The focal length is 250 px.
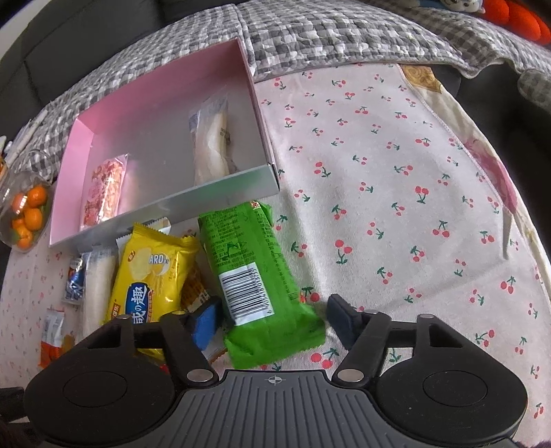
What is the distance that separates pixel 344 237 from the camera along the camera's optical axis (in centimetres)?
18.5

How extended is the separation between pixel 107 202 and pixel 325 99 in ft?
0.881

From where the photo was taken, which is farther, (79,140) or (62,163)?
(79,140)

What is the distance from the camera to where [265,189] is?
20.3 cm

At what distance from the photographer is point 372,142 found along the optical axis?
8.84 inches

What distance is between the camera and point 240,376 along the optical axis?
57 millimetres

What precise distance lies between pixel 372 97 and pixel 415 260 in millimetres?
206

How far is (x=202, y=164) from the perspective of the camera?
8.35 inches

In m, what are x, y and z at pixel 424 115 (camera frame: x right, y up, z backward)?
(0.170, 0.140, -0.234)

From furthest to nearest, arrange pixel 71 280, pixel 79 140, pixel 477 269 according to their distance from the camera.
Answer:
pixel 79 140 → pixel 71 280 → pixel 477 269

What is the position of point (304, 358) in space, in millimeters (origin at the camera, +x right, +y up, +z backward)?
(18, -77, -151)

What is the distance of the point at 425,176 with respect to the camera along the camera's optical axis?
0.642 feet

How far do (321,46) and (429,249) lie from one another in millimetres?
287

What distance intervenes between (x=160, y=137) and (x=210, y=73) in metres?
0.105

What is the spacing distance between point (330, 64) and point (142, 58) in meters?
0.324

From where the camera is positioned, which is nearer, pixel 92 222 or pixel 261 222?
pixel 261 222

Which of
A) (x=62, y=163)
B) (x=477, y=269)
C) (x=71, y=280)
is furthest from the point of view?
(x=62, y=163)

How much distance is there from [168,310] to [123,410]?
0.409 ft

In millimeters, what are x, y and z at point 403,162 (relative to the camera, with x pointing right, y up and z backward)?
(116, 69, -207)

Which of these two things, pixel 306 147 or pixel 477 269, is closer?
pixel 477 269

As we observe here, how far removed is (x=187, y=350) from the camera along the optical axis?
0.223ft

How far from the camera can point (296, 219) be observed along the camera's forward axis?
0.200 metres

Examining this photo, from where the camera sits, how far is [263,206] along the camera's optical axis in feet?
0.548
